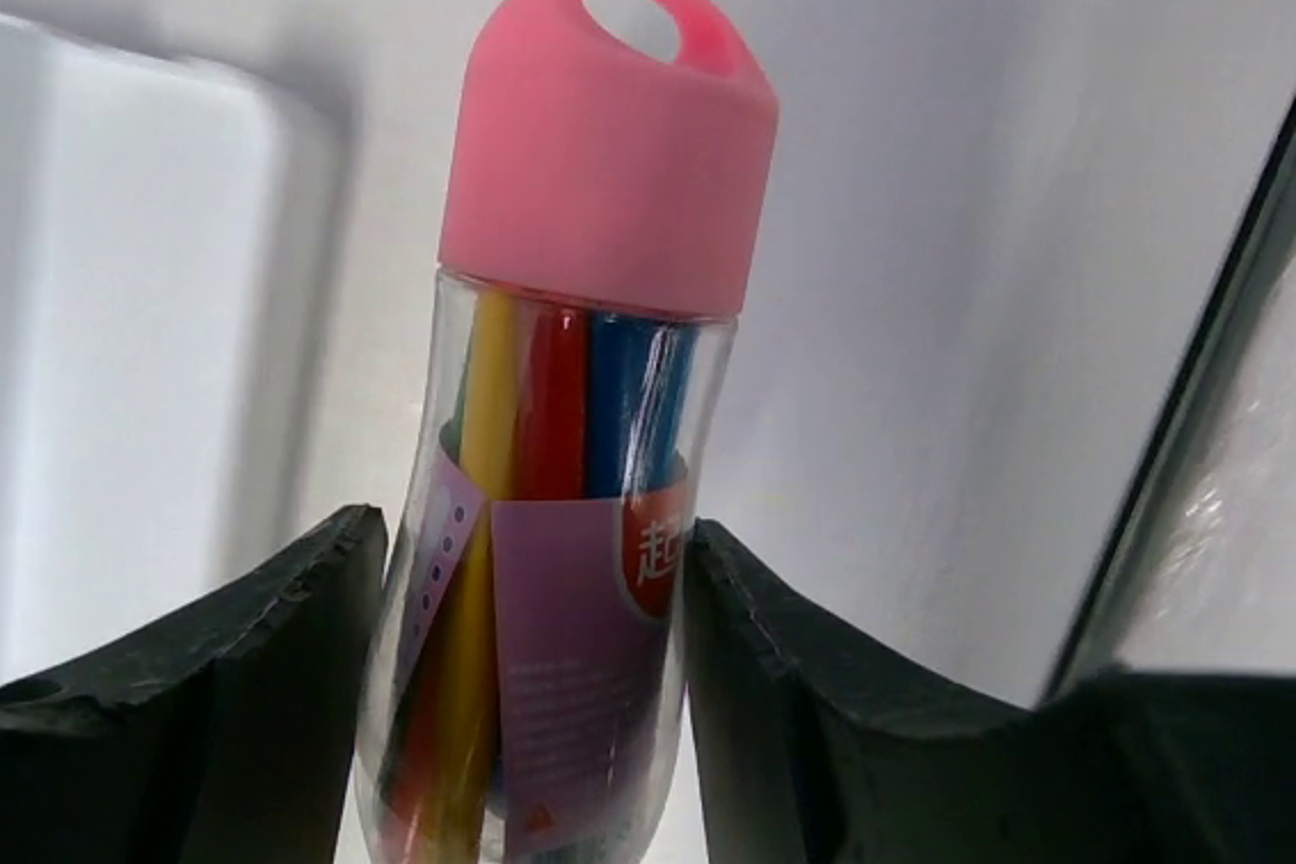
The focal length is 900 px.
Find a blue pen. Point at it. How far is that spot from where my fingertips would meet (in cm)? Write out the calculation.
Where the fingertips would meet: pixel (528, 536), depth ≈ 14.9 cm
Blue pen: pixel (638, 357), depth ≈ 11.2 cm
Ahead = object depth - fingertip depth = 11.2 - 14.9 = -3.7 cm
Right of the fingertips ≈ 1.5 cm
Down from the fingertips ≈ -2.6 cm
Distance = √(ahead² + right² + down²) = √((-3.7)² + 1.5² + (-2.6)²) = 4.8 cm
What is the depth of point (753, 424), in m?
0.222
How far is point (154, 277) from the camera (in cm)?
23.2
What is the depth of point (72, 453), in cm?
24.5
